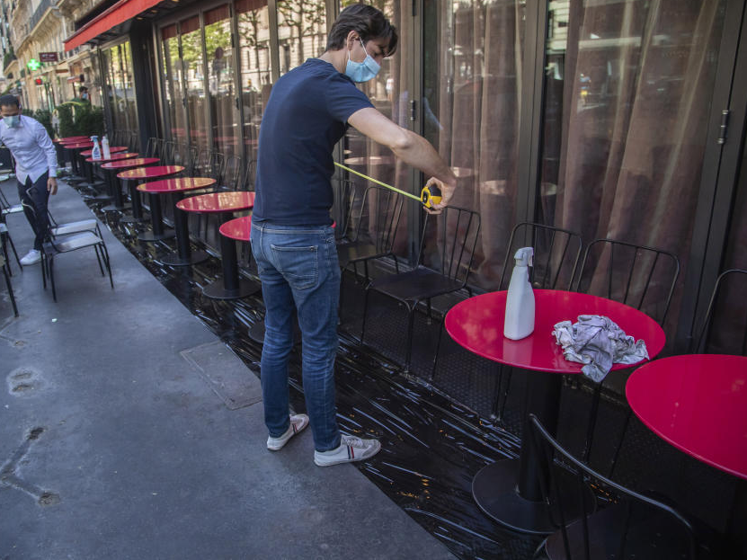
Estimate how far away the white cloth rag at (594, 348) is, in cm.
180.7
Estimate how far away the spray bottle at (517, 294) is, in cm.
194.9
